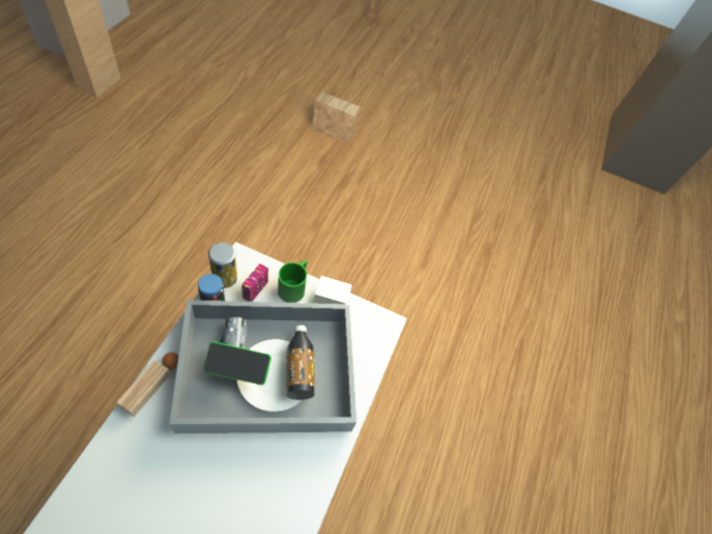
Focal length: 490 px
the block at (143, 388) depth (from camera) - 1086 millimeters.
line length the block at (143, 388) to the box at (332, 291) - 501 millimeters.
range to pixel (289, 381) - 1112 millimeters.
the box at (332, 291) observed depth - 1276 millimeters.
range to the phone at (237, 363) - 1104 millimeters.
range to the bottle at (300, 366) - 1123 millimeters.
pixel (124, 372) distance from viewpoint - 1996 millimeters.
